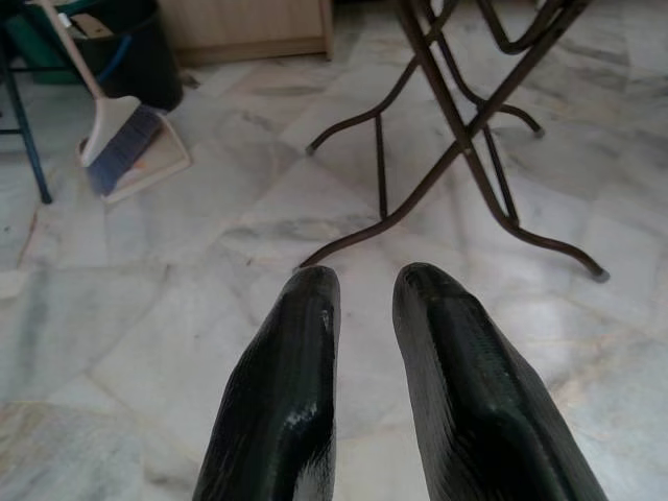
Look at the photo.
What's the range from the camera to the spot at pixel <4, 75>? The distance between the lens and the spot at pixel <4, 75> is 1102mm.
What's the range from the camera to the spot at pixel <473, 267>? The distance between the lens and the spot at pixel <473, 267> is 945mm.
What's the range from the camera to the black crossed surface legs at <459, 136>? The distance between the lens and the black crossed surface legs at <459, 136> is 672mm.
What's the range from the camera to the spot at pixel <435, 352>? The distance between the lens and the spot at pixel <435, 352> is 67mm.
